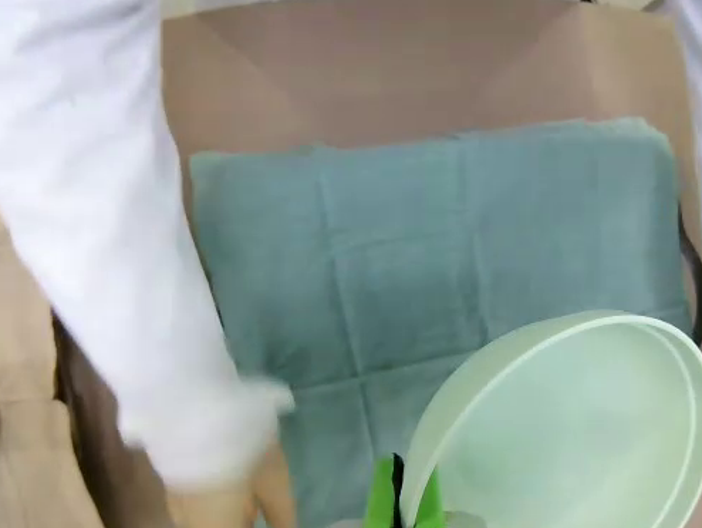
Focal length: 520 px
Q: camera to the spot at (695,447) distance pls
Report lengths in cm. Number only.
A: 15.4
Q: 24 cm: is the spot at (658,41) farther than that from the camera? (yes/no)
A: Yes
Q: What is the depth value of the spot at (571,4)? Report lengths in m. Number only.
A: 0.463
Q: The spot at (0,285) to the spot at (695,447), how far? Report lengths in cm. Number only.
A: 44.1
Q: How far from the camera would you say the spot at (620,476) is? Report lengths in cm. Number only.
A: 16.2
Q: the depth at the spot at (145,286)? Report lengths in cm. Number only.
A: 22.7
